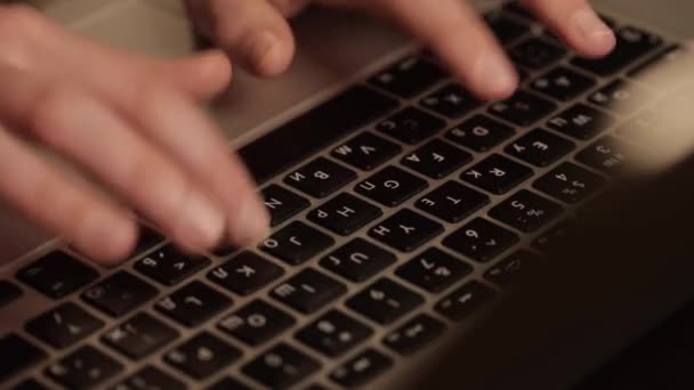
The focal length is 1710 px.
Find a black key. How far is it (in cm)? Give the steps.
Location: (622, 51)
Endpoints: (586, 70), (659, 37)
Size in the image = √((659 - 586)² + (70 - 37)²) = 80 px
Actual size ≈ 2.5 cm
Distance = focal length · actual size / size in the image = 1710 · 2.5 / 80 = 53.4 cm
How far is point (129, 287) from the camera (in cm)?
44.9
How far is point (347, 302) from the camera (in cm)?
44.0
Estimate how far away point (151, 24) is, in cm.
56.4
